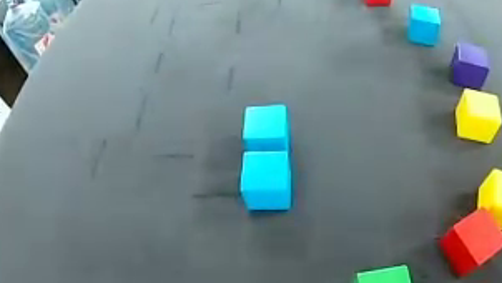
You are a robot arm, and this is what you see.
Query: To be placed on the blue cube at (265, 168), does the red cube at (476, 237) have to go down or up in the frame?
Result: Up
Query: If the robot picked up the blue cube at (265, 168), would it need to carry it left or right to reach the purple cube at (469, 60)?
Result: Right
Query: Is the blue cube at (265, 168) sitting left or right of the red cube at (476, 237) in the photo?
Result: Left
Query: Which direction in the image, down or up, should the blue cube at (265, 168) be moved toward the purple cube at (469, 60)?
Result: Up
